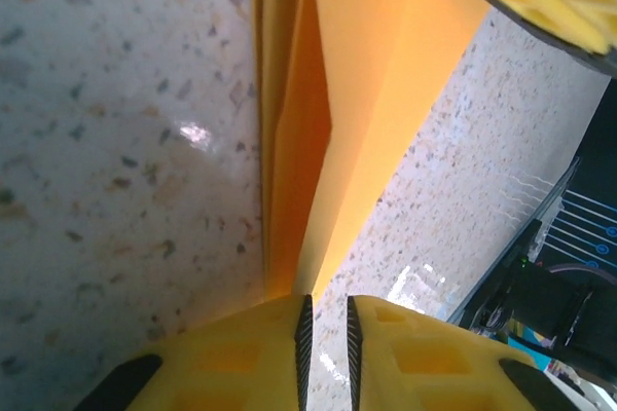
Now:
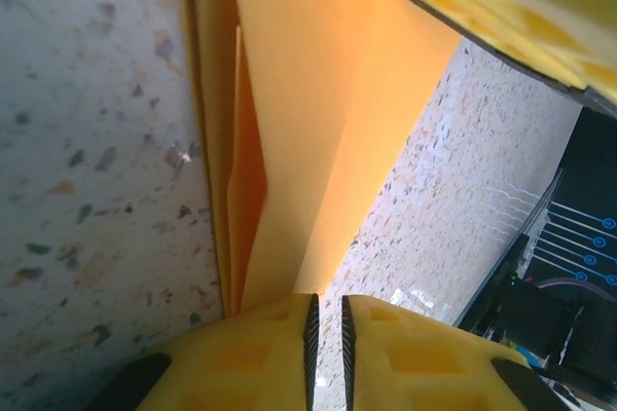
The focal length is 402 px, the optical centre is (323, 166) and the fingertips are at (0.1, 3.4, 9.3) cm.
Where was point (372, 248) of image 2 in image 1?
[394, 208]
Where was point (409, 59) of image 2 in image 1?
[438, 27]
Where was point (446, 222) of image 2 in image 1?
[463, 194]
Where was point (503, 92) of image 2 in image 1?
[524, 70]
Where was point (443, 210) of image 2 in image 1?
[461, 181]
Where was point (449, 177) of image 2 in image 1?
[469, 148]
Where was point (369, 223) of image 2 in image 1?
[393, 183]
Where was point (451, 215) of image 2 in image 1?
[468, 188]
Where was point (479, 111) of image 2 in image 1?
[501, 86]
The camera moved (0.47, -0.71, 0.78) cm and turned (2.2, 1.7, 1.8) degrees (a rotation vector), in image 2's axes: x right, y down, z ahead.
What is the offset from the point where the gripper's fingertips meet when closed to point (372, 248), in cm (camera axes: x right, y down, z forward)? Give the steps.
Same point in image 1: (394, 208)
Lens distortion: small
Without the rotation = (394, 208) rotated by (-2.2, -1.7, -1.8) degrees = (384, 221)
Disparity in y = 221 − 248 = -27 px
Pixels from centre = 221 − 166 = 55 px
Depth = (focal length × move down − pixels from centre × move ahead) / disparity = (402 × (-0.71) − 55 × 0.78) / (-27) = (-285.42 − 42.9) / (-27) = -328.32 / (-27) = 12.2 cm
Right of the camera = (x − centre x) × depth / focal length = (372 − 323) × 12.2 / 402 = 1.5 cm
Down from the camera = (y − centre y) × depth / focal length = (248 − 166) × 12.2 / 402 = 2.5 cm
Offset = (right, down, depth) − fingertips = (1.5, 2.5, 12.2) − (0.1, 3.4, 9.3) = (1.4, -0.9, 2.9) cm
Is that point where the fingertips would close? no
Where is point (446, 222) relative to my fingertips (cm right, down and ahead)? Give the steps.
Same point in image 1: (463, 194)
Lens distortion: small
Without the rotation = (463, 194) rotated by (-2.2, -1.7, -1.8) degrees = (451, 205)
Disparity in y = 205 − 222 = -17 px
Pixels from centre = 205 − 166 = 39 px
Depth = (focal length × move down − pixels from centre × move ahead) / disparity = (402 × (-0.71) − 39 × 0.78) / (-17) = (-285.42 − 30.42) / (-17) = -315.84 / (-17) = 18.6 cm
Right of the camera = (x − centre x) × depth / focal length = (446 − 323) × 18.6 / 402 = 5.7 cm
Down from the camera = (y − centre y) × depth / focal length = (222 − 166) × 18.6 / 402 = 2.6 cm
Offset = (right, down, depth) − fingertips = (5.7, 2.6, 18.6) − (0.1, 3.4, 9.3) = (5.6, -0.8, 9.3) cm
Is that point where the fingertips would close? no
